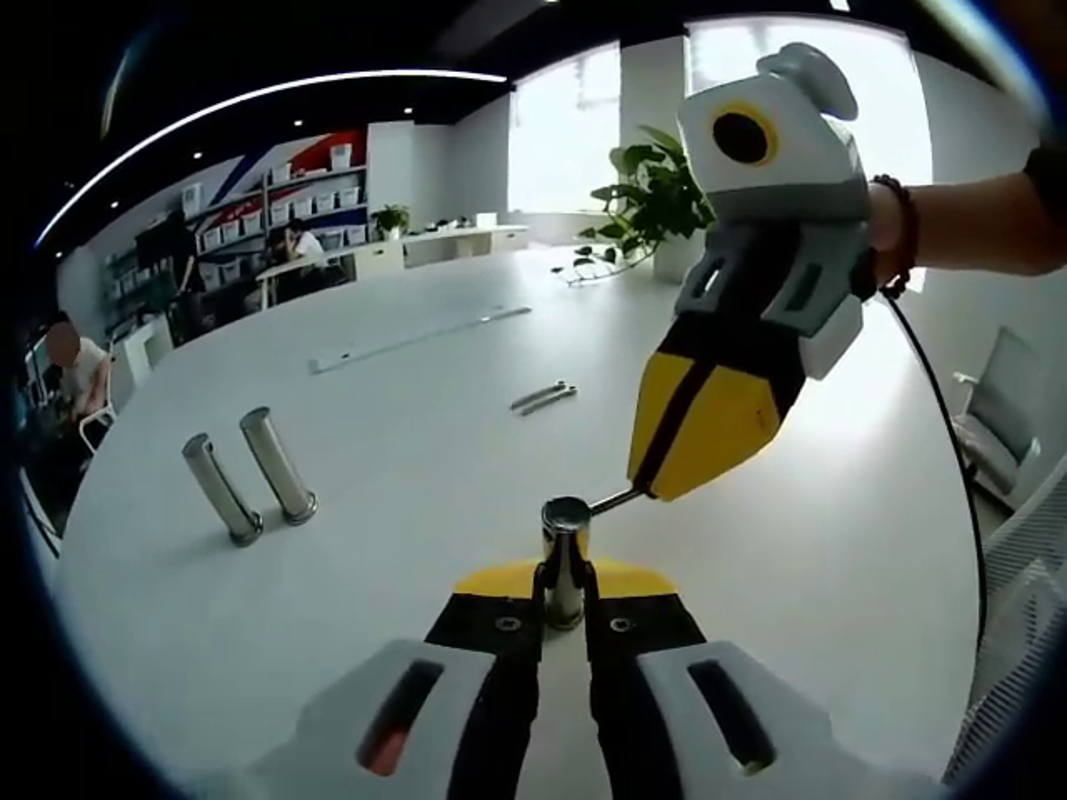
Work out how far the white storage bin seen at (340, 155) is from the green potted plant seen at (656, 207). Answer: 536.2 cm
